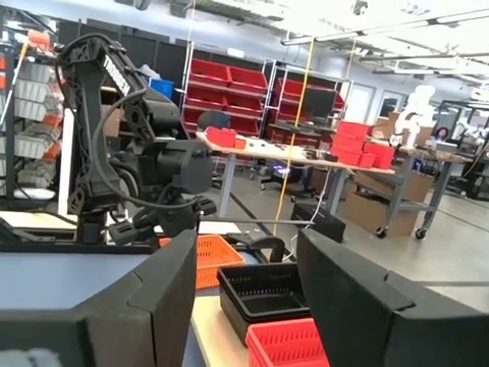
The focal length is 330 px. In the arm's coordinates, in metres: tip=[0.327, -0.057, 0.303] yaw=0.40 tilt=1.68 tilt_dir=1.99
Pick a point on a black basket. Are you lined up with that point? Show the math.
Black basket: at (261, 291)
Where the gripper would land if lowered straight down: below the picture
Offset right in the picture ≈ 0.097 m
Offset up in the picture ≈ 0.352 m
Picture right, in the arm's axes = (cos(yaw), sin(yaw)) = (cos(0.40), sin(0.40)) = (0.921, 0.389)
Picture up, in the arm's axes = (-sin(yaw), cos(yaw)) = (-0.389, 0.921)
Move = offset right · picture right + offset up · picture up = 0.097 · (0.921, 0.389) + 0.352 · (-0.389, 0.921) = (-0.048, 0.362) m
Target = tip + move = (0.327, -0.057) + (-0.048, 0.362) = (0.279, 0.305) m
Distance to move = √((-0.048)² + 0.362²) = 0.365 m
Lined up (within 0.02 m)? 0.365 ≥ 0.02, so no
